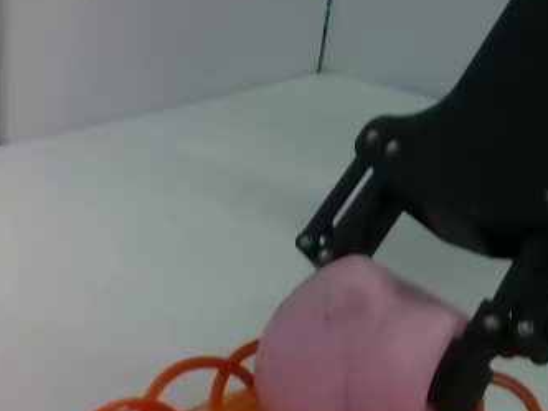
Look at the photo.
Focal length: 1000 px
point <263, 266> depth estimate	47.7 cm.
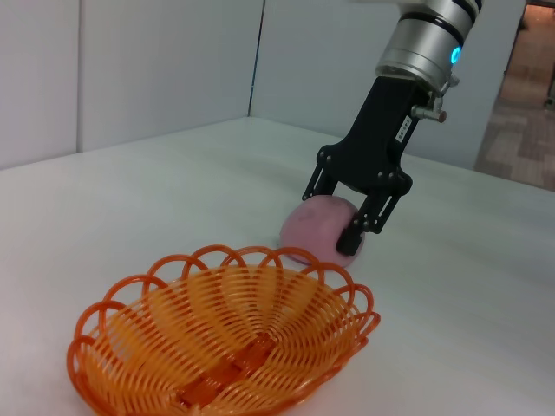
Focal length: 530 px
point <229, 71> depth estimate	79.3 cm.
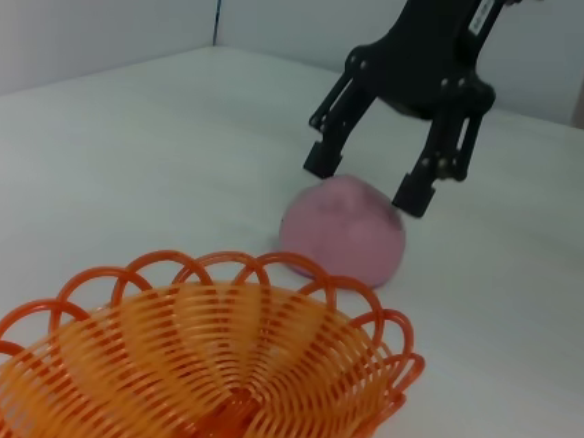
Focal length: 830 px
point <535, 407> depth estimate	34.9 cm.
